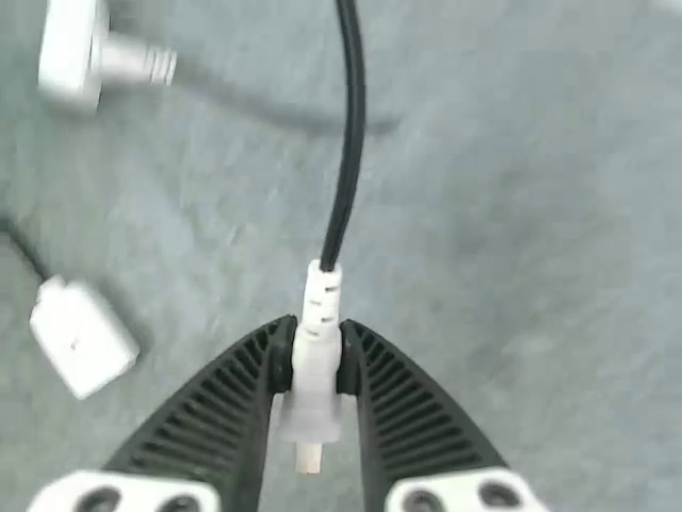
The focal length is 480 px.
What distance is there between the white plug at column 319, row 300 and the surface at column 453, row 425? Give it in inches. Best guess: 1.7in.
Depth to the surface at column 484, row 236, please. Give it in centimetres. Estimated at 30.4cm.
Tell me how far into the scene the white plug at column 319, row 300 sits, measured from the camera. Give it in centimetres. Close to 11.6cm.
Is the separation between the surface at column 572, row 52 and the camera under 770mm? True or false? True.
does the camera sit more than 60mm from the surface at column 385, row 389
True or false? True.
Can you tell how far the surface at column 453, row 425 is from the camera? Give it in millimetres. Maybe 93mm.
